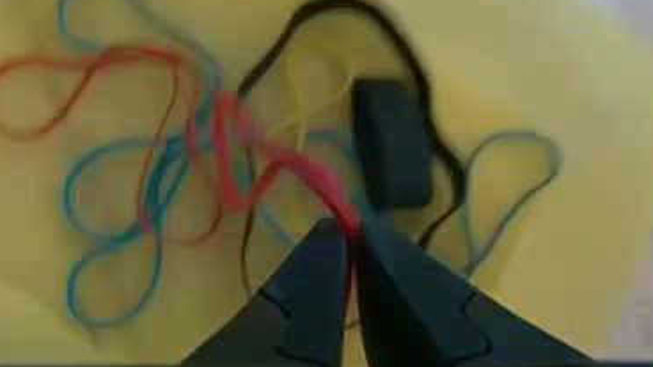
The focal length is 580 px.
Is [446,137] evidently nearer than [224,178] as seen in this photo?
No

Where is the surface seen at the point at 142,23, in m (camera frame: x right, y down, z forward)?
(-0.075, -0.065, 0.230)

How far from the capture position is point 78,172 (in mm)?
213

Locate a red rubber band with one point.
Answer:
(256, 163)

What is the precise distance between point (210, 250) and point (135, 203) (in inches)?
1.30

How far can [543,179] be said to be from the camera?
24.2cm

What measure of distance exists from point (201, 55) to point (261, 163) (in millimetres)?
52

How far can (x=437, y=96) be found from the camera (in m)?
0.245

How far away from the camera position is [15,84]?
21.6 centimetres

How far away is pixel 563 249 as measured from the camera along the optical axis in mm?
236

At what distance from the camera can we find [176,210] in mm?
215

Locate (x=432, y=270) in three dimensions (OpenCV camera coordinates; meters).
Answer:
(0.015, 0.012, 0.084)

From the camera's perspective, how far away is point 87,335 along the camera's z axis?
0.665 ft

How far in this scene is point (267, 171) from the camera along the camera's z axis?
0.219 meters

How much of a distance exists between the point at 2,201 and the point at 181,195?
0.064 meters

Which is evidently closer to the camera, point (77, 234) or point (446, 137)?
point (77, 234)

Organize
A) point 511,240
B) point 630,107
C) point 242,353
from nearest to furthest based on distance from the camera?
point 242,353 → point 511,240 → point 630,107

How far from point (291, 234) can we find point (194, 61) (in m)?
0.080
